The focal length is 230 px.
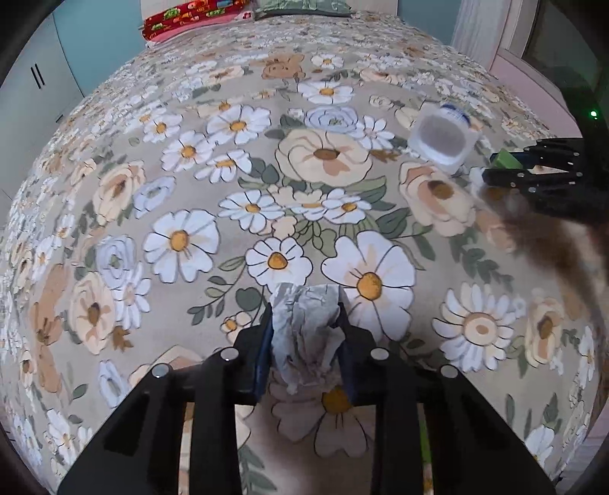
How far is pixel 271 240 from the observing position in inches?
6.41

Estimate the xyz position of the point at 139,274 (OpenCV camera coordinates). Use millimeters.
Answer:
(-135, 17, 151)

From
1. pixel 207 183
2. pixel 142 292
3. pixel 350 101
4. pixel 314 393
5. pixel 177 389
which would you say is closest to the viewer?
pixel 177 389

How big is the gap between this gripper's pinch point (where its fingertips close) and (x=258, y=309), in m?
0.034

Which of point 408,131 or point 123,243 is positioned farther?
point 408,131

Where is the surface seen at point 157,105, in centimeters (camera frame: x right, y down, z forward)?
(-26.7, -26.5, 29.0)

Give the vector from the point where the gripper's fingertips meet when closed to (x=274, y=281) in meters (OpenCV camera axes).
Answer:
(-0.022, -0.016, 0.022)

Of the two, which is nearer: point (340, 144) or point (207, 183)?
point (207, 183)

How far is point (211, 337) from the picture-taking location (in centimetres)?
13.6

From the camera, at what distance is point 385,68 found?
0.333 meters

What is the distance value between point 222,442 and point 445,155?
277mm

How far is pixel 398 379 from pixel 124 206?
0.861 ft

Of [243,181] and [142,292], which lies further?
[243,181]

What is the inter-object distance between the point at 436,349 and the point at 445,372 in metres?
0.082

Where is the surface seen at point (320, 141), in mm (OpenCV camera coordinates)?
(13, -111, 214)

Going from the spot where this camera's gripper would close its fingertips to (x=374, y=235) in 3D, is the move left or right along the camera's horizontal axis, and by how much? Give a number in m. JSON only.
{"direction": "right", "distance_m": 0.050}

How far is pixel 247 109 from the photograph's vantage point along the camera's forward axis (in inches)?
9.64

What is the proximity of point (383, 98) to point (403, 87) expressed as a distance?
8.3 cm

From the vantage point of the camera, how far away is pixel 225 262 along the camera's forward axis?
0.156 m

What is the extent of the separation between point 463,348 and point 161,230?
0.252 m

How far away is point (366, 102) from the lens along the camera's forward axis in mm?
254

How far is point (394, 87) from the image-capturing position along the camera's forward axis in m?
0.284

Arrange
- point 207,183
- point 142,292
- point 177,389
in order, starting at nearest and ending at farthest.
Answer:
point 177,389
point 142,292
point 207,183

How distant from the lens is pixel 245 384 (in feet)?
0.215

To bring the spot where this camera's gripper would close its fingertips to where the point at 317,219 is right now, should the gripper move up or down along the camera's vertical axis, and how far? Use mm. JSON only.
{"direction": "up", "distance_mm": 60}

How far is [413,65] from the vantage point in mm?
366

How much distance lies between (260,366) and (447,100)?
449 millimetres
